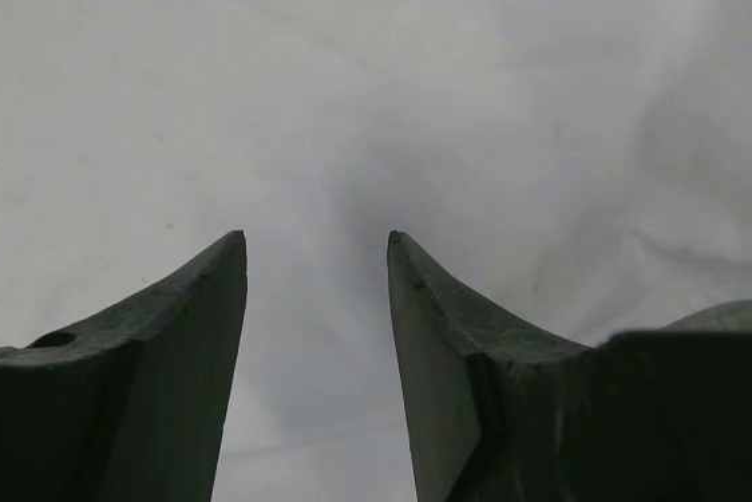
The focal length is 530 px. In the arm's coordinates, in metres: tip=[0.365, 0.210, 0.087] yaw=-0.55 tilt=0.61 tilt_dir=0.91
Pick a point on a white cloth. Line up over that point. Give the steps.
White cloth: at (486, 59)
Where the gripper would land: (310, 176)
Offset right in the picture ~ 0.071 m
Offset up in the picture ~ 0.047 m
Picture right, in the arm's axes = (cos(yaw), sin(yaw)) = (cos(-0.55), sin(-0.55)) = (0.853, -0.523)
Picture up, in the arm's axes = (-sin(yaw), cos(yaw)) = (0.523, 0.853)
Move = offset right * picture right + offset up * picture up = 0.071 * (0.853, -0.523) + 0.047 * (0.523, 0.853) = (0.085, 0.003) m
Target = tip + move = (0.365, 0.210) + (0.085, 0.003) = (0.450, 0.213) m
Length of the move = sqrt(0.085**2 + 0.003**2) = 0.085 m
Lined up before moving (within 0.02 m)? 0.085 >= 0.02, so no
